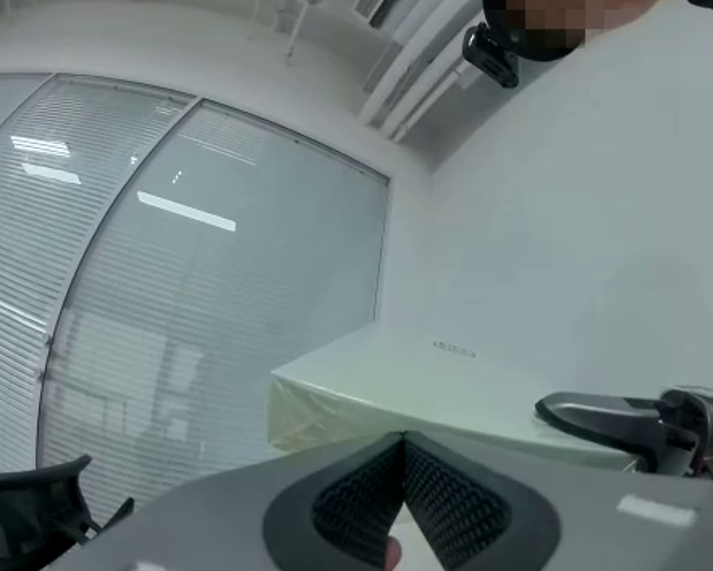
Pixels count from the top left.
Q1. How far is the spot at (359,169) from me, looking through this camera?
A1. around 124 cm

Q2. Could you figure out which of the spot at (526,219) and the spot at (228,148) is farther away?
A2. the spot at (228,148)

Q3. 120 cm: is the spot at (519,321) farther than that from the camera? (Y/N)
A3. N

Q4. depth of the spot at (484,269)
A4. around 87 cm

